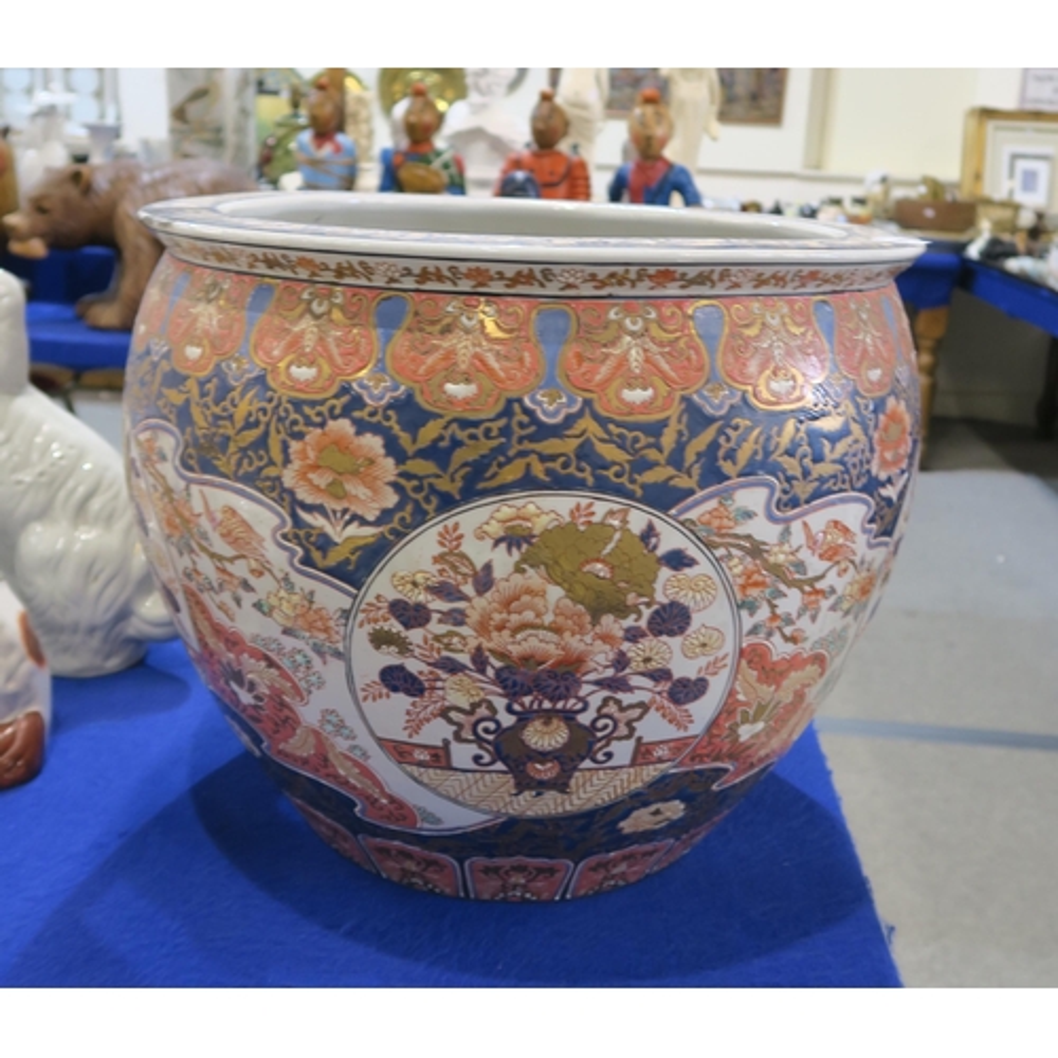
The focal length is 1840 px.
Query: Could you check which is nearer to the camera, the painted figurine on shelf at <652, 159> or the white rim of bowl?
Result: I'd say the white rim of bowl.
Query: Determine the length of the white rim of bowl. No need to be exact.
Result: About 0.4 m.
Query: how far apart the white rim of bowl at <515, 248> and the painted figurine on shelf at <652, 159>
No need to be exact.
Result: Looks like 1.8 m.
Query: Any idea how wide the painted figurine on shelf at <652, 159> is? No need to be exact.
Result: I'd estimate 0.1 m.
